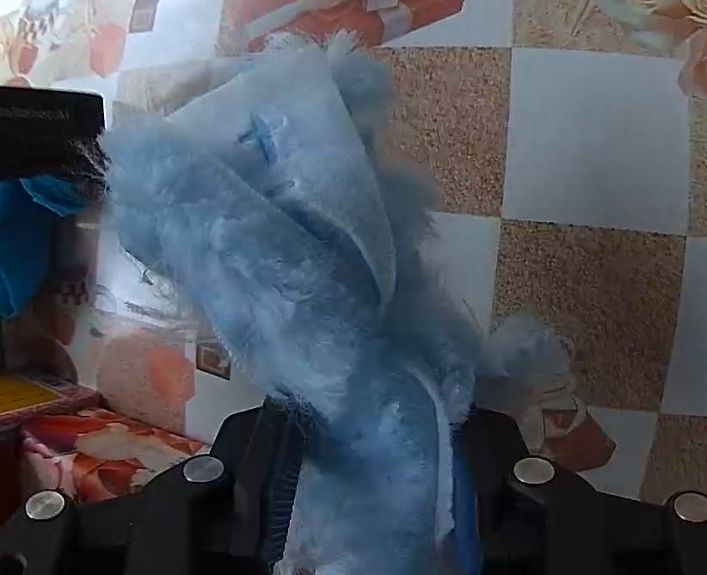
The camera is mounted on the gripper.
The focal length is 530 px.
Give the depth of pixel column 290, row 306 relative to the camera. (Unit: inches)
It's about 3.5 inches away.
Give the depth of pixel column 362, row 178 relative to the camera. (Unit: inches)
It's about 3.7 inches away.
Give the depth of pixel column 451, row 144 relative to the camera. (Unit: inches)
It's about 7.2 inches away.
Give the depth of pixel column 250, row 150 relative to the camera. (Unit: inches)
It's about 3.8 inches away.
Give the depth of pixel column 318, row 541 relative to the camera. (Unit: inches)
It's about 4.1 inches away.
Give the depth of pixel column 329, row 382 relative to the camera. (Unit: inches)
It's about 3.7 inches away.
